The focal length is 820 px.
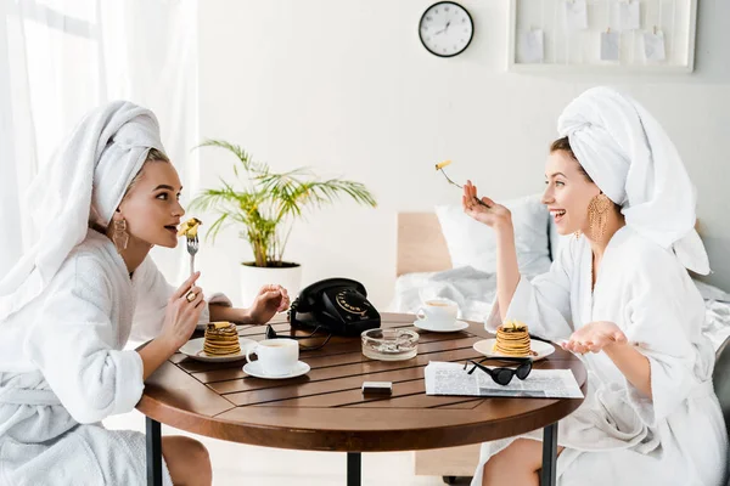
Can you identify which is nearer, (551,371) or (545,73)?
(551,371)

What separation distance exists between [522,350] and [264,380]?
56 cm

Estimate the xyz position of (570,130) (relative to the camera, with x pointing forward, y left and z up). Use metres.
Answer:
(2.07, -0.52, 0.28)

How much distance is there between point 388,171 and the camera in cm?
448

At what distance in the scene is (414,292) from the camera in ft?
12.2

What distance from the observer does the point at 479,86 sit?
442 centimetres

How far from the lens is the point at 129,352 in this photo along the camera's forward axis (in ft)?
5.11

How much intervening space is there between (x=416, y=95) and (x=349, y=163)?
20.3 inches

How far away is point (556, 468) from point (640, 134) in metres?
0.78

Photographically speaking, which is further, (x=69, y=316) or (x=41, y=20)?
(x=41, y=20)

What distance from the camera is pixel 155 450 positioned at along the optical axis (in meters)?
1.62

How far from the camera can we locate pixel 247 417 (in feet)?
4.50

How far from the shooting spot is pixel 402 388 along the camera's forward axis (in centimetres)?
157

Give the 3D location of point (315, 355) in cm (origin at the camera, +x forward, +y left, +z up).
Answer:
(183, 11, -25)

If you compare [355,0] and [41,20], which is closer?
[41,20]

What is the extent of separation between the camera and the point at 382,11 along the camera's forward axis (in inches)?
173

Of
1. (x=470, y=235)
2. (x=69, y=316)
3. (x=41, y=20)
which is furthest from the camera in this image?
(x=470, y=235)

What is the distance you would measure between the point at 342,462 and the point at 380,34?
7.75ft

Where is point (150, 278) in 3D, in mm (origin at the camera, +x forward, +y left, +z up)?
(2148, 563, -94)

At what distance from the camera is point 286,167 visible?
4.49m

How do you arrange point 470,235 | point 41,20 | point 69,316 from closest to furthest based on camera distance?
point 69,316
point 41,20
point 470,235

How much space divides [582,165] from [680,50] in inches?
107

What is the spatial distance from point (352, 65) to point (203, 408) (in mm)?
3267
